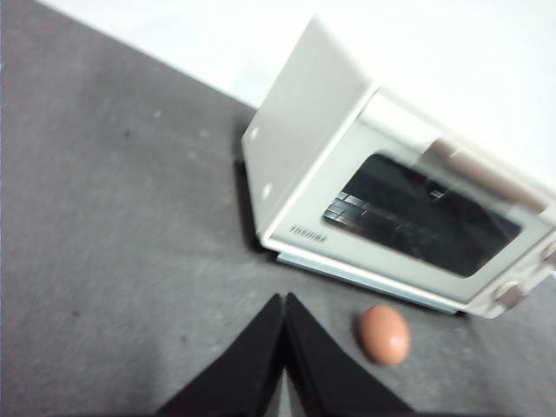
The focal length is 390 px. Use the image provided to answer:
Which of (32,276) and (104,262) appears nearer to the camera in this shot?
(32,276)

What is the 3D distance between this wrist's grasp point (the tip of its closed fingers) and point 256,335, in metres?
0.03

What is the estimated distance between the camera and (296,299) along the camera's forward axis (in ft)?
0.36

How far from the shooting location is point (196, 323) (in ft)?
0.99

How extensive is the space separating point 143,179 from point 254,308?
17.4cm

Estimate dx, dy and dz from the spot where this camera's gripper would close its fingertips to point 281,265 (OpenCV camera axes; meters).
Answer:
(-0.004, 0.030, 0.293)

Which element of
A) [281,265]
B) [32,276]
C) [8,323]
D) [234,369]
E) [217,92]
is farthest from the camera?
[217,92]

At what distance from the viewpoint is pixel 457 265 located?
0.45 metres

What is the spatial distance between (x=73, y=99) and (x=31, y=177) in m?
0.16

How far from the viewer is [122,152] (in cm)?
41.6

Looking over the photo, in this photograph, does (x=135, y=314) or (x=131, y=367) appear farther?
(x=135, y=314)

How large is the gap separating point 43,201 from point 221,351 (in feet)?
0.60

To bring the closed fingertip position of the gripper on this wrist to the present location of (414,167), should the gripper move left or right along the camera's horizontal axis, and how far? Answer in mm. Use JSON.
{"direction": "right", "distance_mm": 114}

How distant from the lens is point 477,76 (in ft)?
2.50

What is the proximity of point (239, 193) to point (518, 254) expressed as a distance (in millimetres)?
333

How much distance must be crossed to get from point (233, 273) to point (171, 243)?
6.2 cm

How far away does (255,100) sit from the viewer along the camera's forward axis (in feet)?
2.40

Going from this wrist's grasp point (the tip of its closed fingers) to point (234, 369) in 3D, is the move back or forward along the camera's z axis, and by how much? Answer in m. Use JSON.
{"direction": "back", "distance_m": 0.044}

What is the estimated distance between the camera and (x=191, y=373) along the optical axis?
0.27 metres

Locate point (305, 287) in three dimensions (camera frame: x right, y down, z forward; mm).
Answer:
(21, 82, 408)

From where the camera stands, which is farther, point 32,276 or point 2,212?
point 2,212

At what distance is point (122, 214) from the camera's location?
1.136 feet

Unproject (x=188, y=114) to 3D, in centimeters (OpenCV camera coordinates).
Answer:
(-14.0, -13.7, 57.2)

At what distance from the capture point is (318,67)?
0.39 metres

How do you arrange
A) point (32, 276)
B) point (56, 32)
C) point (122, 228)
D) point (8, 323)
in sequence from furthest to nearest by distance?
1. point (56, 32)
2. point (122, 228)
3. point (32, 276)
4. point (8, 323)

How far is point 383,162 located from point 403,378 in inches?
8.40

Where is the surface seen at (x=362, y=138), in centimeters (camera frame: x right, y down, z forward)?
(6.3, -5.7, 32.1)
